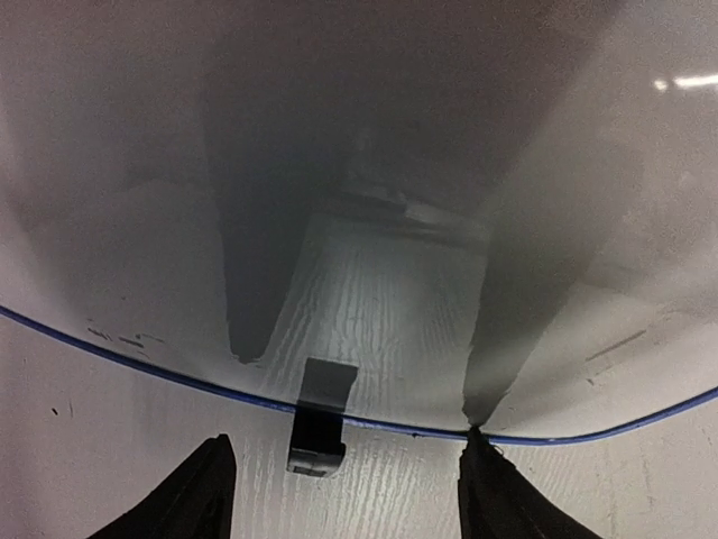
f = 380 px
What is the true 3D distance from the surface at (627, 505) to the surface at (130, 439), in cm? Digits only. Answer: 22.4
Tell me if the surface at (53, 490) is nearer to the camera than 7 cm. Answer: Nope.
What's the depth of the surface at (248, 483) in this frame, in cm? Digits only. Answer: 11.6
